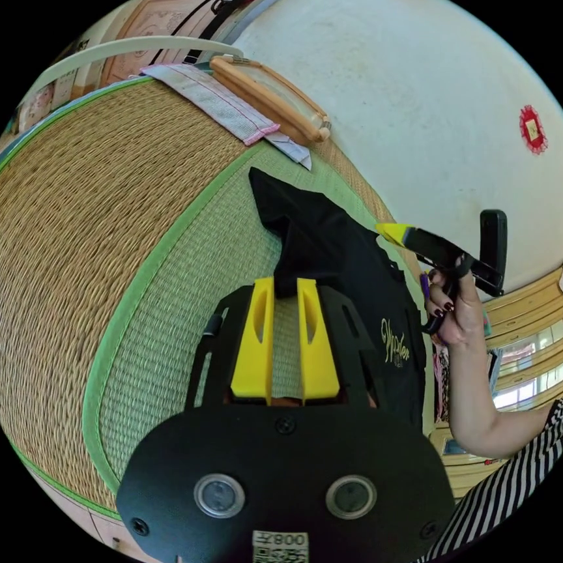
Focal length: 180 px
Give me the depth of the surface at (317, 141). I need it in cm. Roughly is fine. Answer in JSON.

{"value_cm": 37}

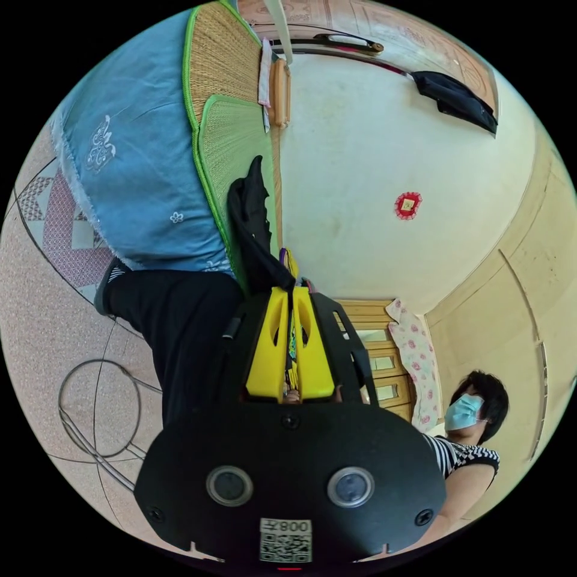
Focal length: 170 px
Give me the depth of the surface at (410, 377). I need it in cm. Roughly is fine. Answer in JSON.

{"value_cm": 168}

